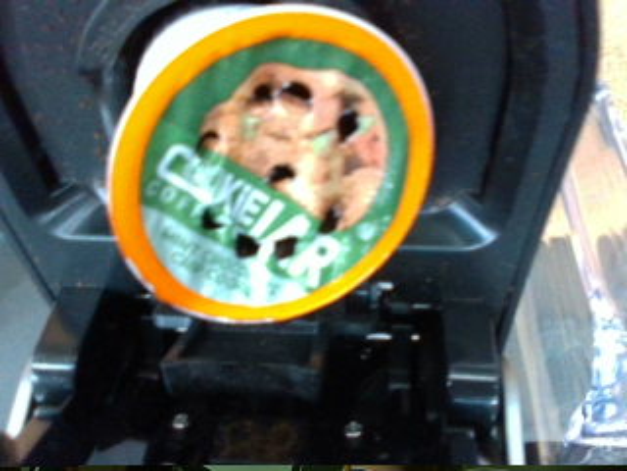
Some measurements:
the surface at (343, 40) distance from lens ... 3 inches.
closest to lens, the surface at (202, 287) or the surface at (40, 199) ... The surface at (202, 287).
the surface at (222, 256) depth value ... 4 inches.
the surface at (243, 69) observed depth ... 3 inches.
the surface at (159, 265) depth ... 4 inches.
